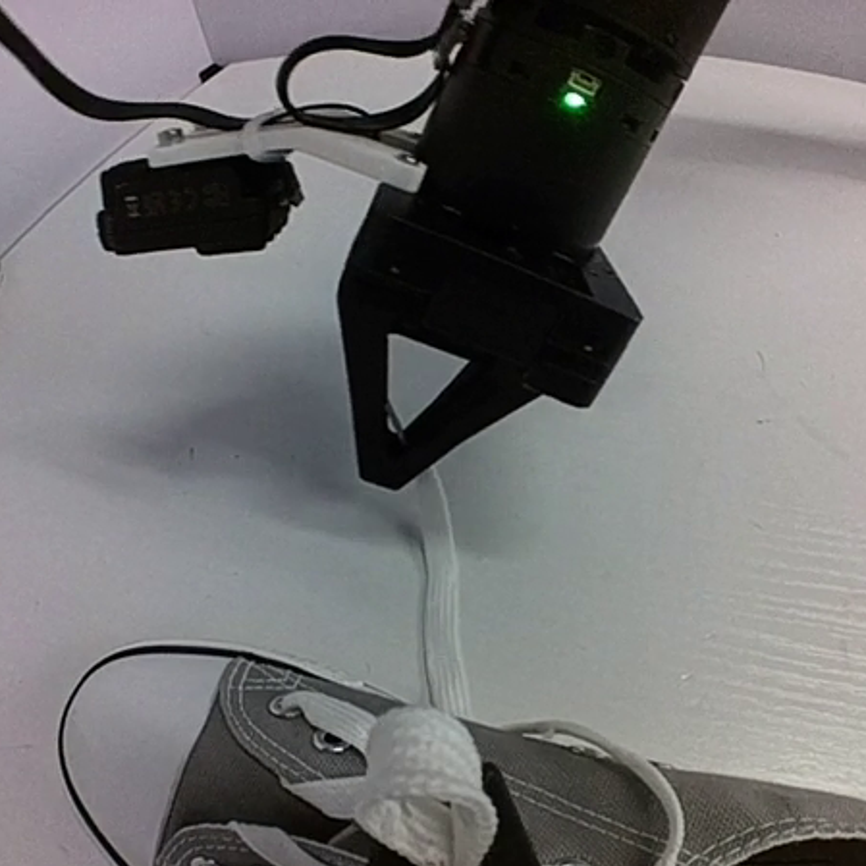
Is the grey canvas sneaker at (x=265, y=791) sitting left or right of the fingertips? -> Left, no doubt.
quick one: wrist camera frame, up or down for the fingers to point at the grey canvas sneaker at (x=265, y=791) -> Down, as the camera sees it.
